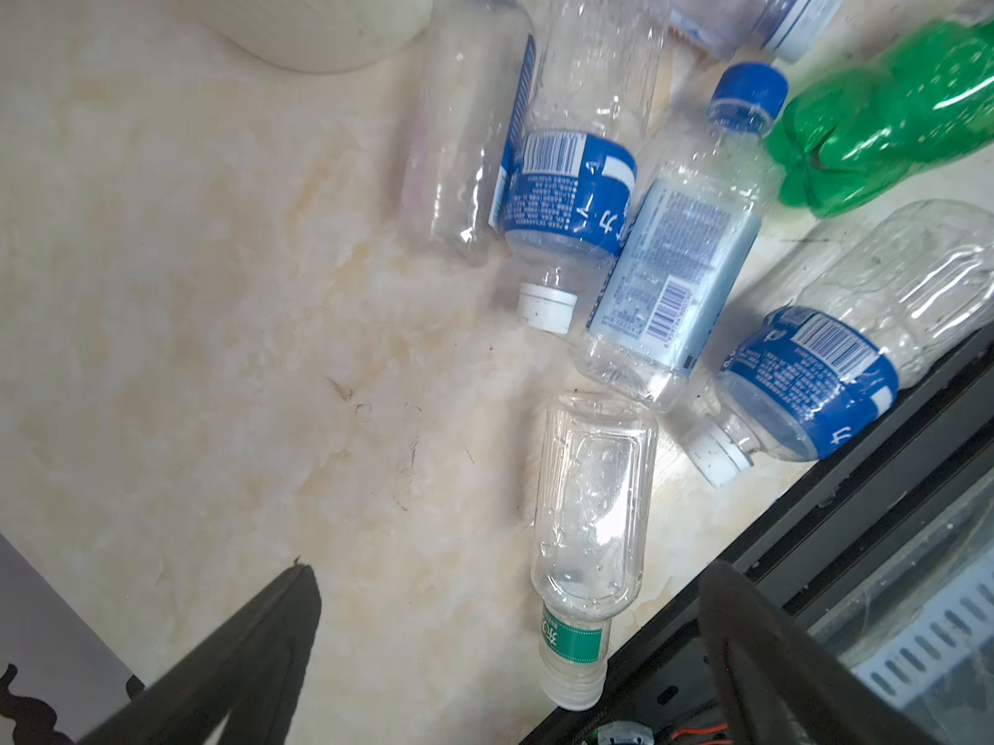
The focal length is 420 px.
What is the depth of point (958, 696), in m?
0.247
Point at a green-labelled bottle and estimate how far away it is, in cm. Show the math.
Location: (991, 63)
Edge pixels: (904, 39), (965, 154)
Apparent size = sqrt((965 - 904)^2 + (154 - 39)^2) = 130 px
Actual size: about 5.5 cm
Distance = focal length * actual size / apparent size = 420 * 5.5 / 130 = 17.8 cm
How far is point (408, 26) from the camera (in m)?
0.244
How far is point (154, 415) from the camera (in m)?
0.307
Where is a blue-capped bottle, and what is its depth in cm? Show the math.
Location: (714, 190)
Edge pixels: (642, 204), (747, 254)
Apparent size = sqrt((747 - 642)^2 + (254 - 204)^2) = 116 px
Actual size: about 5.3 cm
Distance = focal length * actual size / apparent size = 420 * 5.3 / 116 = 19.2 cm
